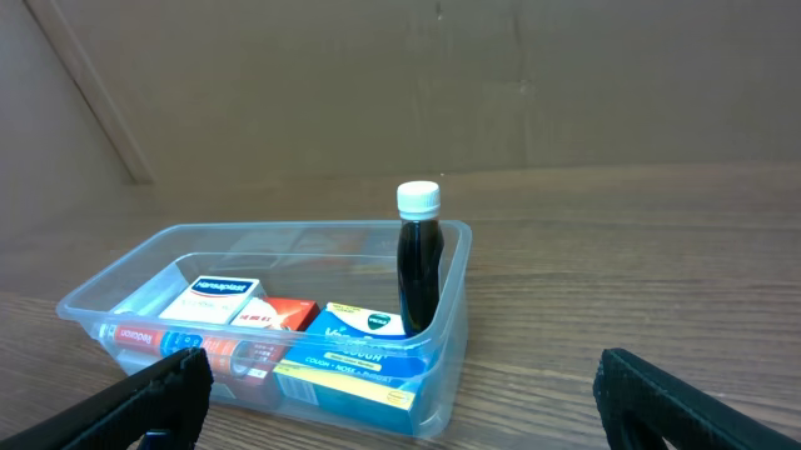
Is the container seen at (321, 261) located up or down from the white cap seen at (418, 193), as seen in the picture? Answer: down
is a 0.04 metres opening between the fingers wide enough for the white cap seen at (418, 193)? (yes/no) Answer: yes
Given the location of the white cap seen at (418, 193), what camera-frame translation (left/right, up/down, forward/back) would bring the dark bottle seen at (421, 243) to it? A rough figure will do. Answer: 0.00 metres left / 0.03 metres up / 0.01 metres back
